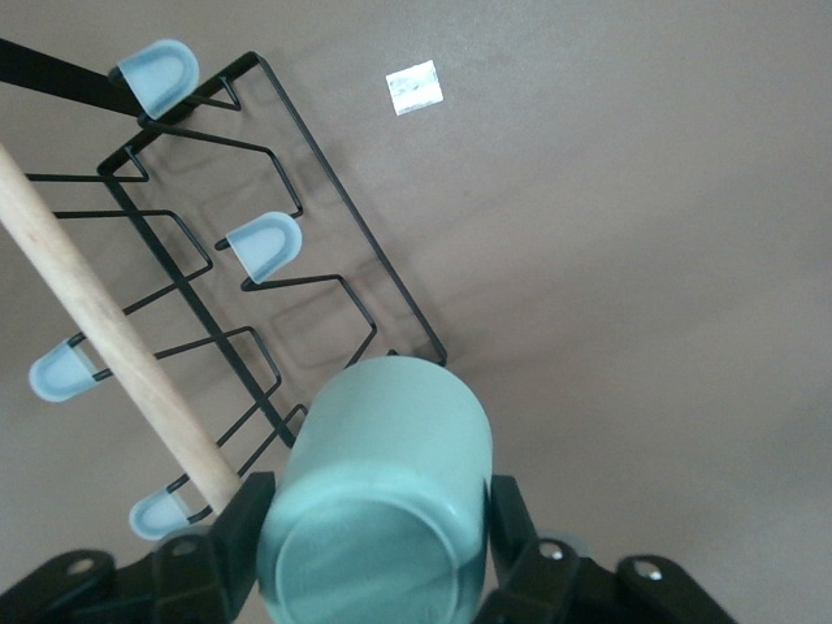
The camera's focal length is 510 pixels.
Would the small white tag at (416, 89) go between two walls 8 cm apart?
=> yes
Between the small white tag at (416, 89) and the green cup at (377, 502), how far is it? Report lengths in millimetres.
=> roughly 256 mm
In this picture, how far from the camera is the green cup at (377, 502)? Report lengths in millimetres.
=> roughly 124 mm
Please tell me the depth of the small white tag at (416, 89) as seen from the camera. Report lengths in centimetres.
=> roughly 30.3 cm
